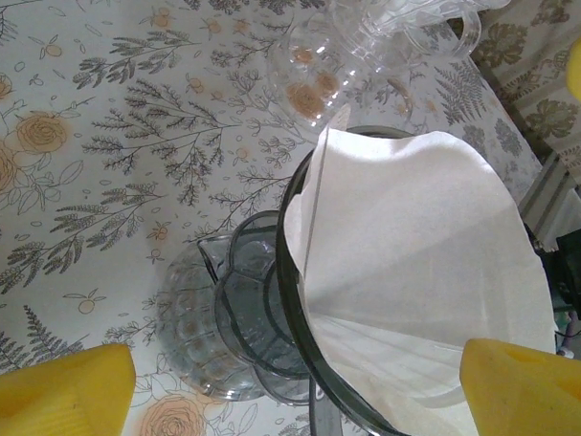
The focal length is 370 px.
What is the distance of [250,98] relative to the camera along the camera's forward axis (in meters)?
0.330

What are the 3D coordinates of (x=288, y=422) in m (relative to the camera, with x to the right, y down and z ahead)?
(-0.001, 0.144, 0.260)

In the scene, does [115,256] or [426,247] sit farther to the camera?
[115,256]

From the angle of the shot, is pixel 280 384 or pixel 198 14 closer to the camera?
pixel 280 384

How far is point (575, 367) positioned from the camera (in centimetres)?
7.2

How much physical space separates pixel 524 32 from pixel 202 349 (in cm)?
63.2

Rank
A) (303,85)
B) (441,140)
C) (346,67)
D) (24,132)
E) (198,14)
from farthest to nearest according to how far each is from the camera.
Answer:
(346,67)
(303,85)
(198,14)
(24,132)
(441,140)

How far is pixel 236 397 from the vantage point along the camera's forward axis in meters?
0.240

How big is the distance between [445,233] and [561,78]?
0.567 meters

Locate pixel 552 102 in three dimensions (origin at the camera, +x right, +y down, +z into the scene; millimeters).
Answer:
(405, -178, 573)

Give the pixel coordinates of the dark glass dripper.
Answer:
[287,289]

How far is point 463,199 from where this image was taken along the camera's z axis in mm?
144

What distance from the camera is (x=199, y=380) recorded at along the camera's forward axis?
239 mm

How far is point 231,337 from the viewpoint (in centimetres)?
16.2

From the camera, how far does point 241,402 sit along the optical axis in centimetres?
24.9

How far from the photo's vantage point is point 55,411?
6.5 cm

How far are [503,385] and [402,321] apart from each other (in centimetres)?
7.2

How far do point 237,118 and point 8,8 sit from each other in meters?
0.171
